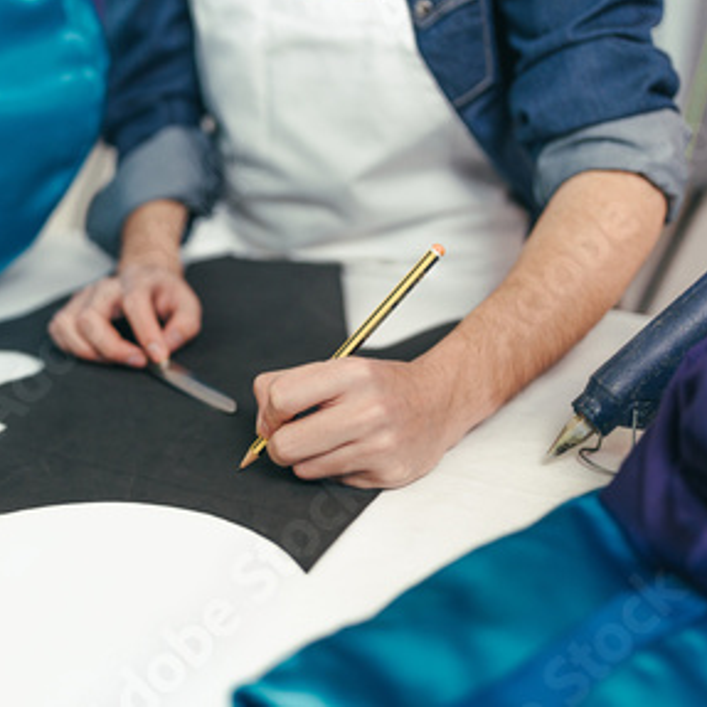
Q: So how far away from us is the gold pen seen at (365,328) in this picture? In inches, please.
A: About 43.2in.
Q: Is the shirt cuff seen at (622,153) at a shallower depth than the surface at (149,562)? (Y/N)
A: N
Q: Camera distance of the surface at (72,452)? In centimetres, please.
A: 111.9cm from the camera.
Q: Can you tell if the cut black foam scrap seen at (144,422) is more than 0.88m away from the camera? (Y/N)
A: Y
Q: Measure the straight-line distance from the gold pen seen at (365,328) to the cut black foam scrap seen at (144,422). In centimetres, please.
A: Roughly 17.4cm in a straight line.
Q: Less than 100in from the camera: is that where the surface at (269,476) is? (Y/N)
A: Y
